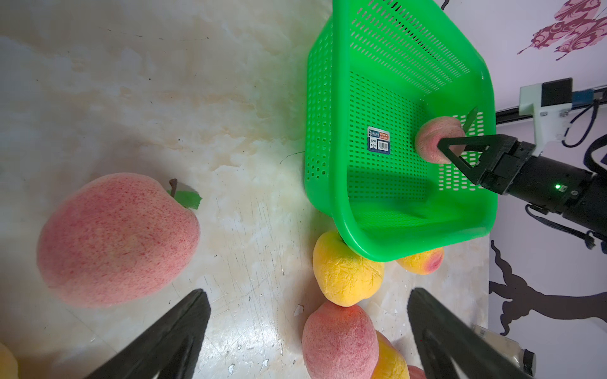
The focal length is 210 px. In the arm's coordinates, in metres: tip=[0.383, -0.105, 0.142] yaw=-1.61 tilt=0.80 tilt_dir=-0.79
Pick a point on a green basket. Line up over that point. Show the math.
Green basket: at (397, 70)
Where the gripper would land: (227, 250)
Offset right in the image ≈ 0.239 m
Offset up in the image ≈ 0.232 m
Image right, in the arm's axes = (cos(yaw), sin(yaw)) = (cos(-1.61), sin(-1.61)) = (-0.039, -0.999)
Image up, in the arm's axes = (-sin(yaw), cos(yaw)) = (0.999, -0.039)
Move = offset right × image right + offset up × image up = 0.239 × (-0.039, -0.999) + 0.232 × (0.999, -0.039) = (0.222, -0.248) m
New position = tip + move = (0.383, -0.105) + (0.222, -0.248) = (0.605, -0.353) m
Length of the move = √(0.222² + (-0.248)²) = 0.333 m
Lined up to begin with (within 0.02 m)? 0.333 ≥ 0.02, so no
